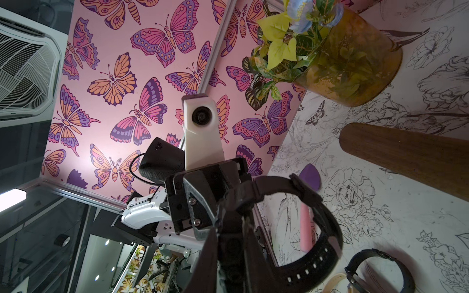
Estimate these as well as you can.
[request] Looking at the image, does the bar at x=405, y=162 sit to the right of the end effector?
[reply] Yes
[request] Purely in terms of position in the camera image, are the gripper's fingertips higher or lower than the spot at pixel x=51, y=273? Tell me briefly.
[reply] The gripper's fingertips are higher in the camera image.
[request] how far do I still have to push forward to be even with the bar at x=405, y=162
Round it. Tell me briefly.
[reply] Approximately 10 cm.
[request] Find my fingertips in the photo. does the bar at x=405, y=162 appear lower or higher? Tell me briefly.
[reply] The bar at x=405, y=162 is higher in the photo.
